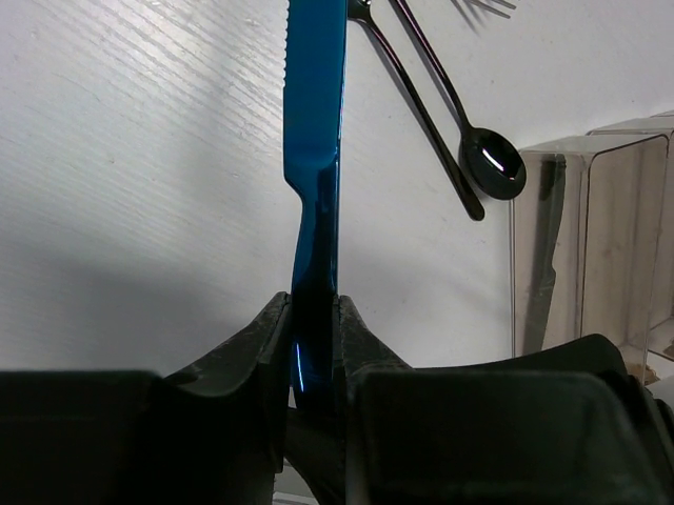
farther from viewpoint the blue knife near x=315, y=106 vs the surface at x=234, y=383 = the blue knife near x=315, y=106
the surface at x=421, y=25 depth value = 9.6 inches
the surface at x=630, y=17 observed depth = 12.3 inches
the blue knife near x=315, y=106 / the surface at x=297, y=98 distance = 0.2 inches
distance from camera to the surface at x=460, y=116 = 10.4 inches
measured depth of the surface at x=297, y=98 = 4.8 inches
